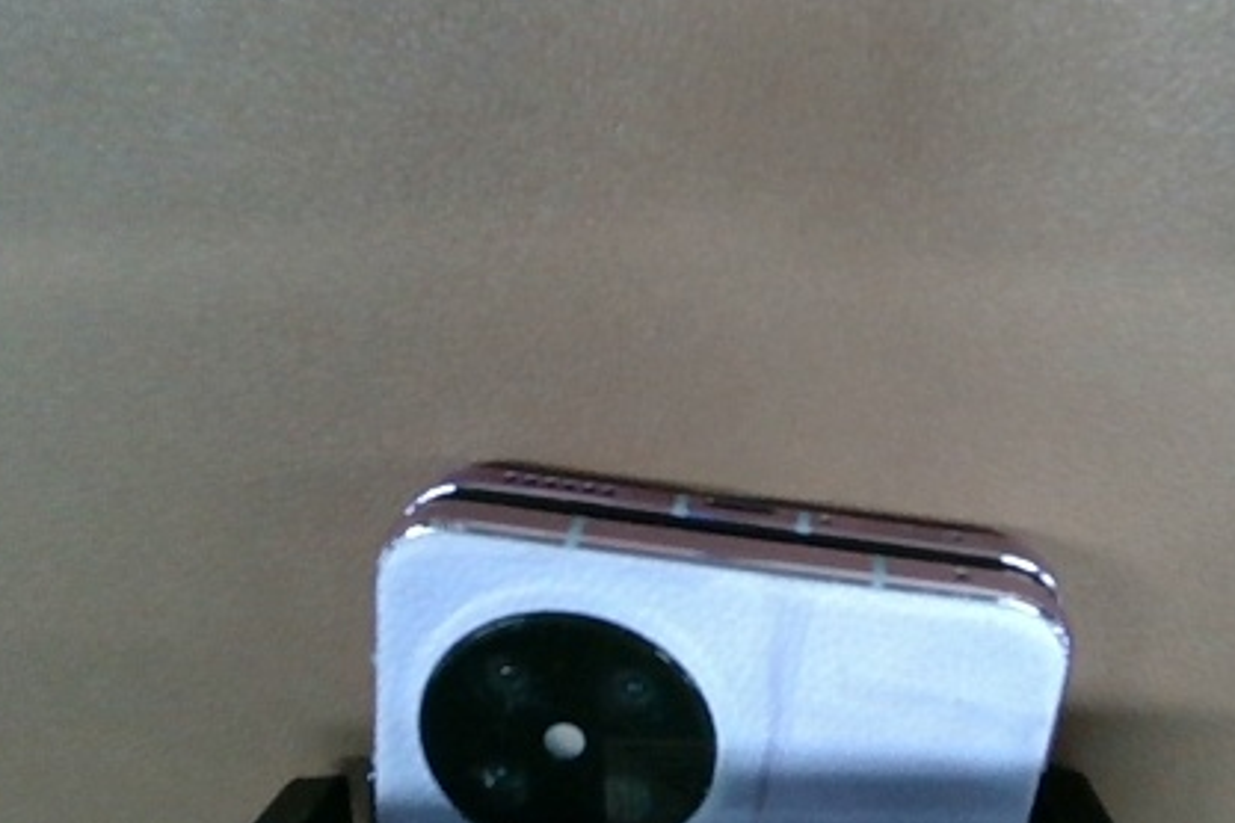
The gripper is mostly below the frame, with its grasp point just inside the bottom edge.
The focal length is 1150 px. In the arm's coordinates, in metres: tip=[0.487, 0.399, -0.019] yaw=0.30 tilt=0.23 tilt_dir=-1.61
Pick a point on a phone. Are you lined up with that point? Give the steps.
Phone: at (712, 747)
Where the gripper would land: (693, 791)
Offset right in the image ~ 0.007 m
Offset up in the image ~ 0.028 m
Image right, in the arm's axes = (cos(yaw), sin(yaw)) = (cos(0.30), sin(0.30)) = (0.955, 0.296)
Image up, in the arm's axes = (-sin(yaw), cos(yaw)) = (-0.296, 0.955)
Move = offset right * image right + offset up * image up = 0.007 * (0.955, 0.296) + 0.028 * (-0.296, 0.955) = (-0.002, 0.029) m
Target = tip + move = (0.487, 0.399) + (-0.002, 0.029) = (0.485, 0.428) m
Length of the move = sqrt((-0.002)**2 + 0.029**2) = 0.029 m
Lined up (within 0.02 m)? 0.029 >= 0.02, so no
